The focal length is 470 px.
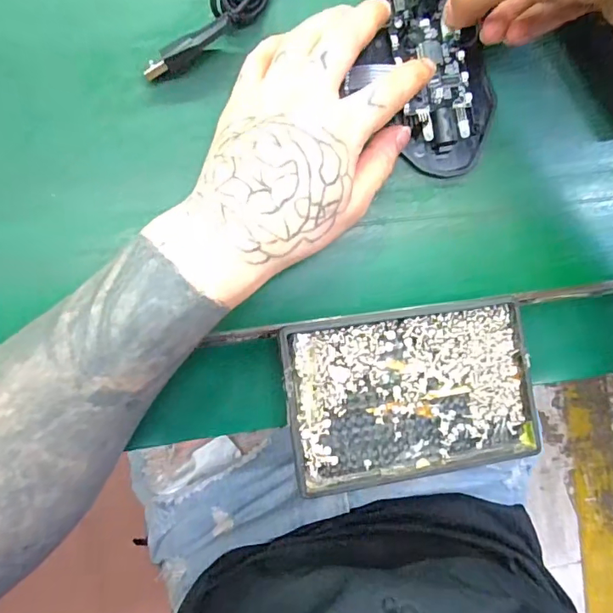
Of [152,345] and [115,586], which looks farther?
[115,586]

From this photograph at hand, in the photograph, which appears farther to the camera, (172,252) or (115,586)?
(115,586)

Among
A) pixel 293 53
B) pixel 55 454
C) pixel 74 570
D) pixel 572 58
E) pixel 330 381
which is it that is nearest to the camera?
pixel 55 454

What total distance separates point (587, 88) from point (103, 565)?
1.193m

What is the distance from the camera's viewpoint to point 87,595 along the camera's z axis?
3.345 ft

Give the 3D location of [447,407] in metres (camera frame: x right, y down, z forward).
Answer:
(0.080, 0.057, 0.269)

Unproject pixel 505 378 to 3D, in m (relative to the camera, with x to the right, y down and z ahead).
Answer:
(0.114, 0.041, 0.272)

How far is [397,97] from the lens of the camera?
0.777 ft

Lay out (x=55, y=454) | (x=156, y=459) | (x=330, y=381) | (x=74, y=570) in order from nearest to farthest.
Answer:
(x=55, y=454) < (x=330, y=381) < (x=156, y=459) < (x=74, y=570)

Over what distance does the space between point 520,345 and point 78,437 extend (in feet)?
0.760

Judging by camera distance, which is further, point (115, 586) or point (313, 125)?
point (115, 586)

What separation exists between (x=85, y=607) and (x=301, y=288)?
1.098 meters

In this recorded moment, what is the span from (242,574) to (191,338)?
22.4 centimetres

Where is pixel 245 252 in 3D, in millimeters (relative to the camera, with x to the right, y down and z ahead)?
(-27, -24, 213)

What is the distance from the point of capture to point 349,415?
262mm

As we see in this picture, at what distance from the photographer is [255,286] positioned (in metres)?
0.223

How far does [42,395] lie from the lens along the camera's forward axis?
198mm

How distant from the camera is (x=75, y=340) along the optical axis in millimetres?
202

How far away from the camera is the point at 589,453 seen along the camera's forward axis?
1.138 m

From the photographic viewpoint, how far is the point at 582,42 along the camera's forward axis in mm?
288

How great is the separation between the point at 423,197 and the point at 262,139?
114mm

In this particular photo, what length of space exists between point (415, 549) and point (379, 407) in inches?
6.99

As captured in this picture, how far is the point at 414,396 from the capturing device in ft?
0.871
